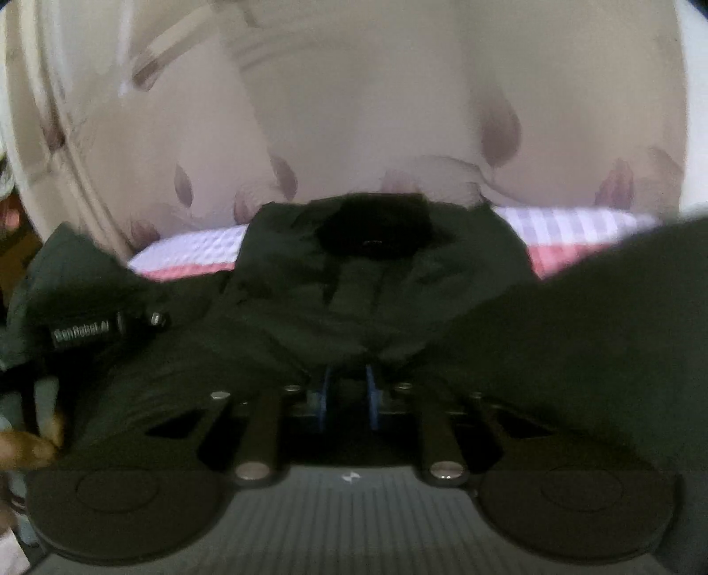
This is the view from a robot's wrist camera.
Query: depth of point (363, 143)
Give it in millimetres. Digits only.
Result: 340
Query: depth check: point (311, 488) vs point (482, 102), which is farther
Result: point (482, 102)
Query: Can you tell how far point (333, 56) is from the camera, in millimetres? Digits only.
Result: 270
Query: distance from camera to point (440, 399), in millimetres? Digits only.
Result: 88
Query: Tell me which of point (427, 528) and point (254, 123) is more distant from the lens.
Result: point (254, 123)
